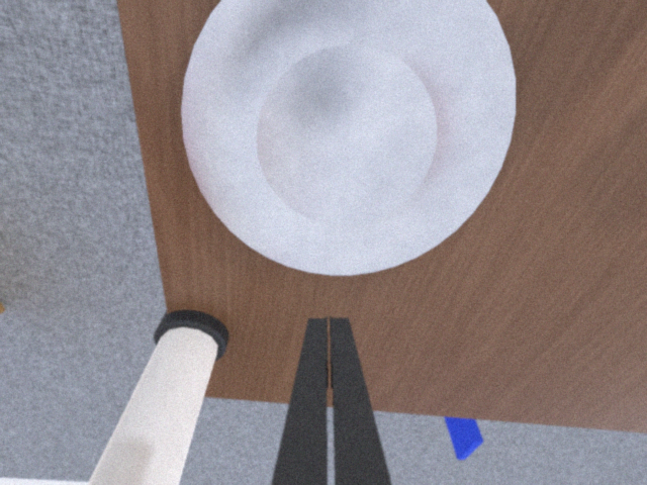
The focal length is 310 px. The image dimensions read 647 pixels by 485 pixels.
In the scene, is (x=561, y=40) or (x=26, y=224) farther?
(x=26, y=224)

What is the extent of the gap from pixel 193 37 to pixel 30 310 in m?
2.203

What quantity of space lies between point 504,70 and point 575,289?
0.290 m

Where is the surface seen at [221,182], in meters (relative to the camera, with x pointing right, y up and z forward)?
(-0.090, 0.053, 0.279)

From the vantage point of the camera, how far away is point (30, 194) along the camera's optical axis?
132.6cm

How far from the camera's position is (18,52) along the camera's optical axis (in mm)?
1029

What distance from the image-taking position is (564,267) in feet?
1.167

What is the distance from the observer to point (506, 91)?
0.236 meters

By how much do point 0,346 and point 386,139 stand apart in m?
2.696

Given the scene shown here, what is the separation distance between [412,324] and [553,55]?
309 mm

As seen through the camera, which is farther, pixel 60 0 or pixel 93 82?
pixel 93 82

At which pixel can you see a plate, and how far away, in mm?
[348, 124], 259 mm

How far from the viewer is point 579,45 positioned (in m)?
0.232

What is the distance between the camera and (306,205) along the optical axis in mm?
303

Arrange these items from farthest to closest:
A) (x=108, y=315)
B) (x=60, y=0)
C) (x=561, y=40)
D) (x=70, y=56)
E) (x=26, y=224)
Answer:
(x=108, y=315), (x=26, y=224), (x=70, y=56), (x=60, y=0), (x=561, y=40)

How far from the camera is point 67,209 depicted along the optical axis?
1369mm

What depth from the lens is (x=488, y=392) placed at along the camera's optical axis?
50.8 cm

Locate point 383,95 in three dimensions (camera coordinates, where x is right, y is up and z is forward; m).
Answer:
(0.047, 0.116, 0.247)
